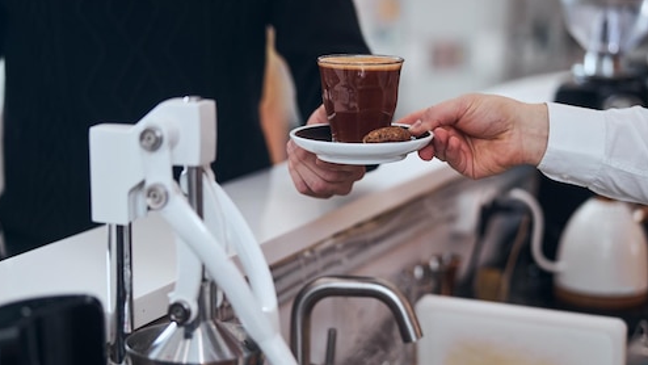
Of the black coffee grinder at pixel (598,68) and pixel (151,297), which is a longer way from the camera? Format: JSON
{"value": "black coffee grinder at pixel (598,68)"}

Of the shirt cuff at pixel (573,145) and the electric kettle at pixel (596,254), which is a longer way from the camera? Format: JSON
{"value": "electric kettle"}

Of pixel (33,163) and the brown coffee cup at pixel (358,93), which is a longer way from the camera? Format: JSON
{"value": "pixel (33,163)"}

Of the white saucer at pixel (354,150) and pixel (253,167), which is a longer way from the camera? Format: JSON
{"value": "pixel (253,167)"}

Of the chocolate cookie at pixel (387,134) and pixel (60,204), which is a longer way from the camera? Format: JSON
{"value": "pixel (60,204)"}

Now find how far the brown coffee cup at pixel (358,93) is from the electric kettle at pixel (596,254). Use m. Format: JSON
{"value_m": 0.87}

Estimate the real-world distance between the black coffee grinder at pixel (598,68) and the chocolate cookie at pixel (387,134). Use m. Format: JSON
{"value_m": 1.25}

